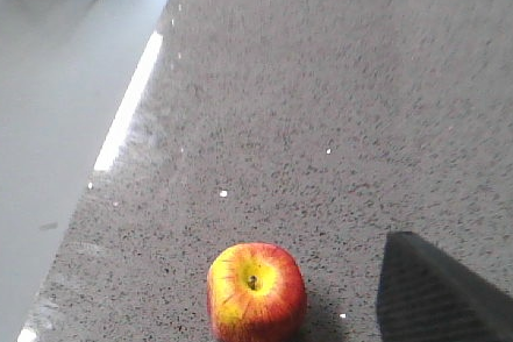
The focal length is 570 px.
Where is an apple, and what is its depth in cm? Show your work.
Location: (256, 297)
Edge pixels: (207, 298), (306, 298)
Size in pixels = 306 - 207 = 99 px
Real size: about 6.6 cm
Distance = focal length * real size / size in pixels = 570 * 6.6 / 99 = 38.0 cm
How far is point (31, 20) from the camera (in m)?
2.271
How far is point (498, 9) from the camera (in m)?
0.684
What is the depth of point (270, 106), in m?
0.596
